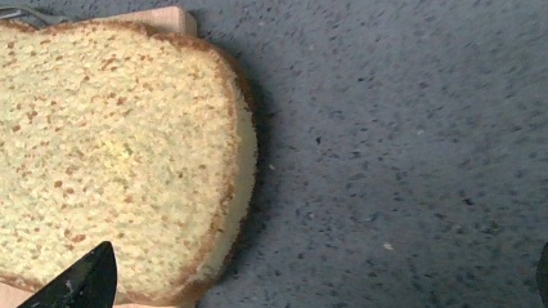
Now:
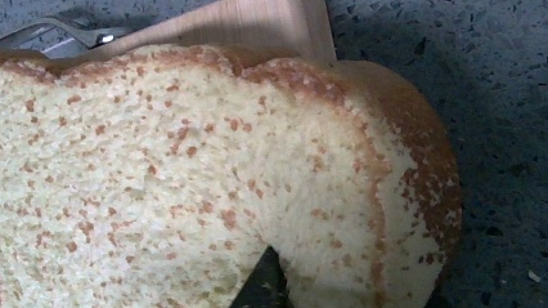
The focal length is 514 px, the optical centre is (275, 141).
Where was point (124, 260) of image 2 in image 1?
[53, 131]
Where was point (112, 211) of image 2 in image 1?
[53, 103]
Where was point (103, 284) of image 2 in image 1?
[34, 147]
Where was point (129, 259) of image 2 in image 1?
[57, 129]
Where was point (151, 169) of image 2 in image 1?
[86, 78]
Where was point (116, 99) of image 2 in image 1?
[74, 42]
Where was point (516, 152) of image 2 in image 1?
[273, 108]
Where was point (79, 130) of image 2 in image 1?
[43, 58]
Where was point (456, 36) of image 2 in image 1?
[254, 52]
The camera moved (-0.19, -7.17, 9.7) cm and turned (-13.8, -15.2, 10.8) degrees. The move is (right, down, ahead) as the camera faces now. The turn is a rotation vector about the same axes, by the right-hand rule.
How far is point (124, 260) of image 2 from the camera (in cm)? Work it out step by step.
In image 1: (53, 131)
Lens distortion: small
Without the rotation = (53, 131) rotated by (13.8, 15.2, -10.8) degrees = (188, 38)
Parallax in y = 38 − 260 = -222 px
Pixels from centre = 38 − 141 = -103 px
Depth = (focal length × move down − pixels from centre × move ahead) / parallax = (514 × (-7.17) − (-103) × 9.7) / (-222) = (-3685.38 − (-999.1)) / (-222) = -2686.28 / (-222) = 12.1 cm
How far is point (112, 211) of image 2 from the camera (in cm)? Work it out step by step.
In image 1: (53, 103)
Lens distortion: small
Without the rotation = (53, 103) rotated by (13.8, 15.2, -10.8) degrees = (182, 11)
Parallax in y = 11 − 211 = -200 px
Pixels from centre = 11 − 141 = -130 px
Depth = (focal length × move down − pixels from centre × move ahead) / parallax = (514 × (-7.17) − (-130) × 9.7) / (-200) = (-3685.38 − (-1261)) / (-200) = -2424.38 / (-200) = 12.1 cm
